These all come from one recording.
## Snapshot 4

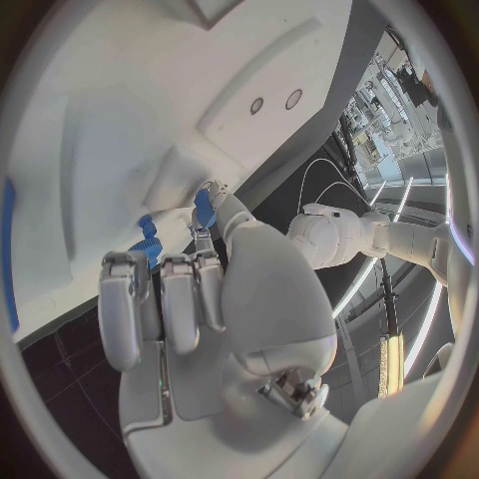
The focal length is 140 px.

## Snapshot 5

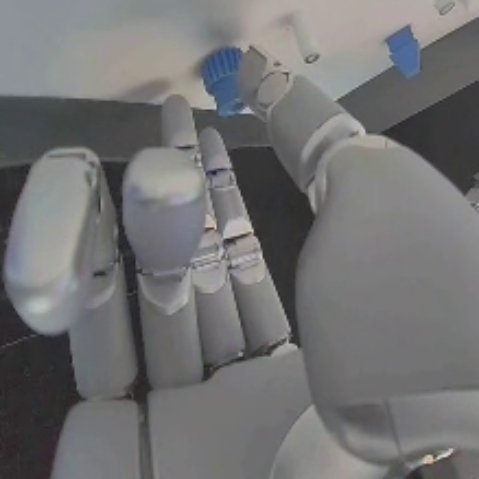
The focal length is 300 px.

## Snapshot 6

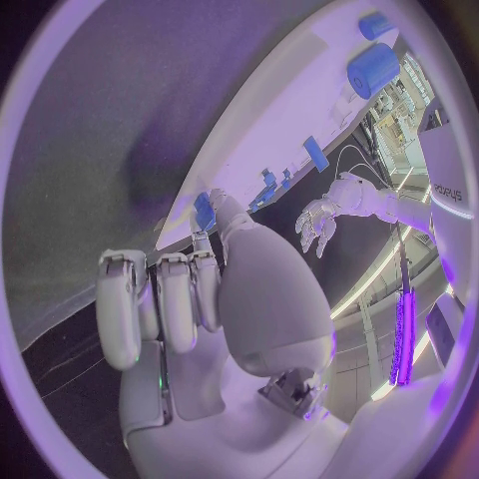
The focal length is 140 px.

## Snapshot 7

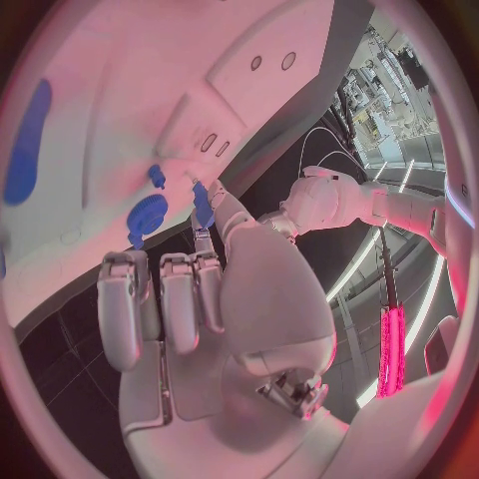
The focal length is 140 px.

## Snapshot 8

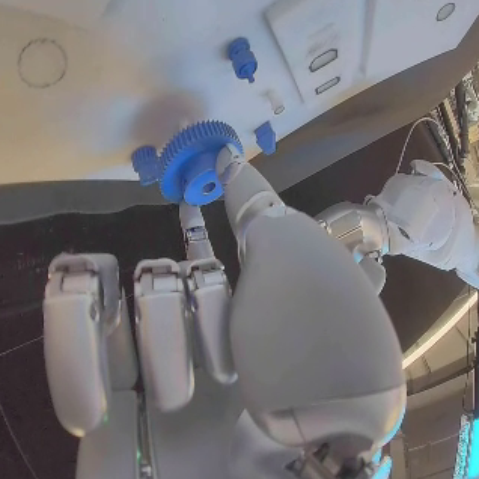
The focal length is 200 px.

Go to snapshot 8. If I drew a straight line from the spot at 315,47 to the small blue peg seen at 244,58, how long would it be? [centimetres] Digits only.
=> 5.4
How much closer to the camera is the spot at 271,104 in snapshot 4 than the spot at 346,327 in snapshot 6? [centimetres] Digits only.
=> 193.3
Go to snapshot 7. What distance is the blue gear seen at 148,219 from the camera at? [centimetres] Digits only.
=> 15.2
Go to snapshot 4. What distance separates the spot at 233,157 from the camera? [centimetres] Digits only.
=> 13.0
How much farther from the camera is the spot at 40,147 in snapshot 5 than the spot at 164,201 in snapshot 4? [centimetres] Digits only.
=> 3.9
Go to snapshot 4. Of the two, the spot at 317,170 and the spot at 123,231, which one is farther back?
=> spot at 317,170
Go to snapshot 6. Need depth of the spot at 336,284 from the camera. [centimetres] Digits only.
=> 109.8
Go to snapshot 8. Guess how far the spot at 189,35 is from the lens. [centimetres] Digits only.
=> 8.2
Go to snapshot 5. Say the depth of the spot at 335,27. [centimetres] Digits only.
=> 13.6
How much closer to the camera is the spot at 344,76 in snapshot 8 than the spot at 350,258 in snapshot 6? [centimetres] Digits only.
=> 88.3
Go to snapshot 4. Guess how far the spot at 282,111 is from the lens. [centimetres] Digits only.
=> 10.8
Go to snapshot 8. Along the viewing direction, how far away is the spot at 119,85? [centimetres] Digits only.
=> 8.9
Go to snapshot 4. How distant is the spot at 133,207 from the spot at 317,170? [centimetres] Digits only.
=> 84.6
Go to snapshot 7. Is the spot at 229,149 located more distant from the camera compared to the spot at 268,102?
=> yep
